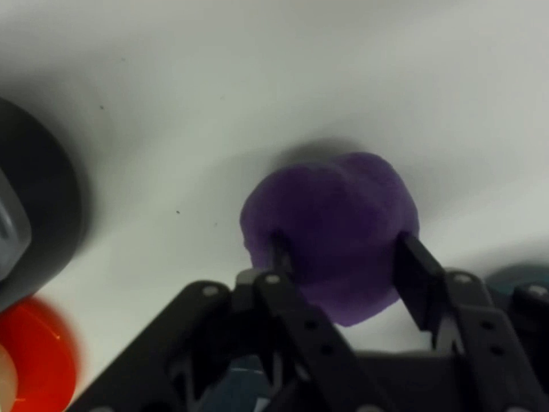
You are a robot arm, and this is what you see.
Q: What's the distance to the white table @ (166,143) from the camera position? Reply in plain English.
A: The white table @ (166,143) lies at roughly 211mm from the camera.
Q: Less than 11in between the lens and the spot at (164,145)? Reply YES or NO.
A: YES.
